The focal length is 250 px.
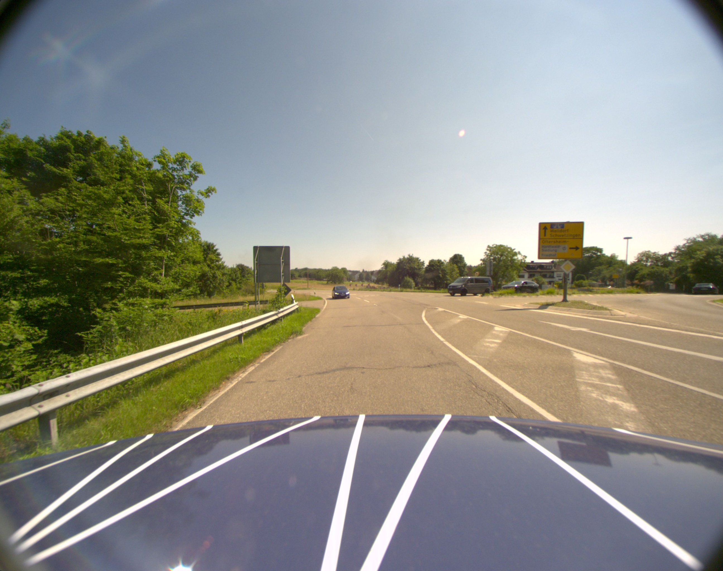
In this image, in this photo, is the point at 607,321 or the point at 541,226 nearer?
the point at 607,321

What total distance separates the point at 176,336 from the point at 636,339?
11.0m

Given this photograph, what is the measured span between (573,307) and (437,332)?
812 centimetres

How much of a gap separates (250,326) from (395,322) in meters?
5.62

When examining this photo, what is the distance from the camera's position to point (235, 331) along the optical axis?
600cm

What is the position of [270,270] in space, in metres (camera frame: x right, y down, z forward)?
(-5.11, -0.96, 13.99)

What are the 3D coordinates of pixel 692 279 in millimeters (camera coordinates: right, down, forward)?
(75338, -2071, 57986)

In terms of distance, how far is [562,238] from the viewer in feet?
44.5

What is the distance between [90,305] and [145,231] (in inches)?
243

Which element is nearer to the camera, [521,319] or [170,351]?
[170,351]

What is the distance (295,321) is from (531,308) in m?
12.0

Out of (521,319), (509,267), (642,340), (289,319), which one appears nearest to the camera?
(642,340)

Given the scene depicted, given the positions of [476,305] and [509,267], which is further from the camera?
[509,267]

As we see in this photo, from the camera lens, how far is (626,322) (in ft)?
28.1

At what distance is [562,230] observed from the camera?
13590mm

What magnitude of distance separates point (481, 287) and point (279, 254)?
20.6m

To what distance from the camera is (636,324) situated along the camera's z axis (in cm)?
803

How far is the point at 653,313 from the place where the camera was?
34.8 ft

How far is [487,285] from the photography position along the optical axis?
2614cm

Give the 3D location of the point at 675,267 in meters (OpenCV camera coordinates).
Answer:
(77.75, -5.25, 63.04)

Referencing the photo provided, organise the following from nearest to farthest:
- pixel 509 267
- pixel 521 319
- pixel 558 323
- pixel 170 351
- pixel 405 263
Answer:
pixel 170 351 → pixel 558 323 → pixel 521 319 → pixel 509 267 → pixel 405 263

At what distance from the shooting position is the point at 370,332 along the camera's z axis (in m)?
8.90

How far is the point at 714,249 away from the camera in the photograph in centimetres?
4530
